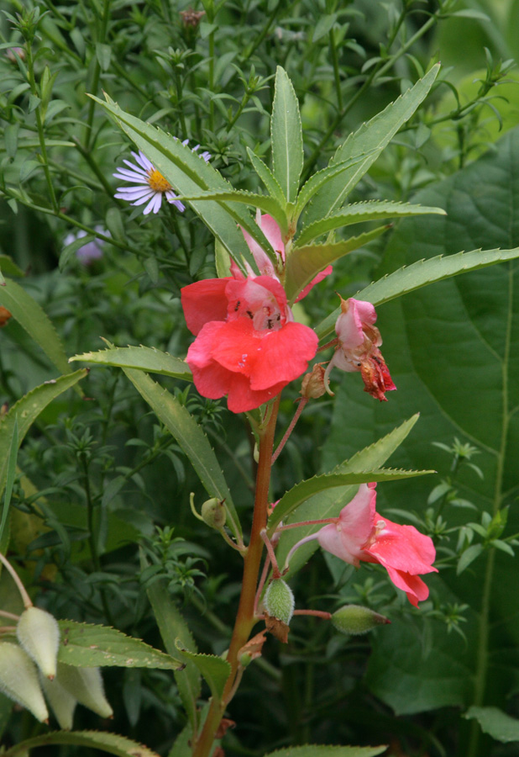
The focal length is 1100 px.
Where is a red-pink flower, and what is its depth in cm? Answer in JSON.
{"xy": [243, 339], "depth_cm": 29.3}
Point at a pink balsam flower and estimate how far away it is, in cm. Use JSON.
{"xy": [380, 543], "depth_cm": 31.4}
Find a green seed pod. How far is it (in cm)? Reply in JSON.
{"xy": [39, 638], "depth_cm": 30.7}
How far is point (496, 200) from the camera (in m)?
0.43
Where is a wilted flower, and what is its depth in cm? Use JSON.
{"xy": [360, 347], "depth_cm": 29.7}
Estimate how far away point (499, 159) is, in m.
0.43
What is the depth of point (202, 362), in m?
0.29
